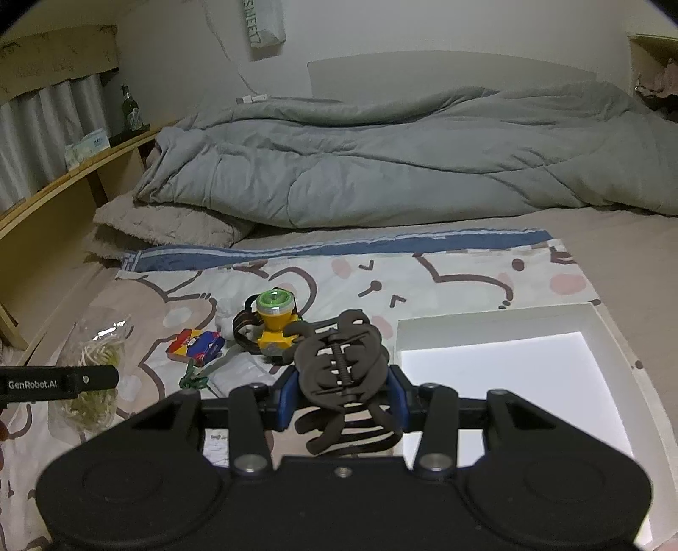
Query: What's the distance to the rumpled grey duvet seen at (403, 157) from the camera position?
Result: 67.0 cm
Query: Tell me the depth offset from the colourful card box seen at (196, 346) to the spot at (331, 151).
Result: 30.5 cm
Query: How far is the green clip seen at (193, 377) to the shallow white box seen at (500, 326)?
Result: 41.4 cm
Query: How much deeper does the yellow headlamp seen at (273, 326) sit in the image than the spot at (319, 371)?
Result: 28.5 cm
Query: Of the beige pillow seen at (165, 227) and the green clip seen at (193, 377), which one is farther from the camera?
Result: the beige pillow
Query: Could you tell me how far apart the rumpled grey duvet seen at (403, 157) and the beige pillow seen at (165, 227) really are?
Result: 57.8 cm
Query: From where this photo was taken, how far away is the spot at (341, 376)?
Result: 12.3 cm
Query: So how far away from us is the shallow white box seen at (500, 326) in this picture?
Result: 36.2 cm
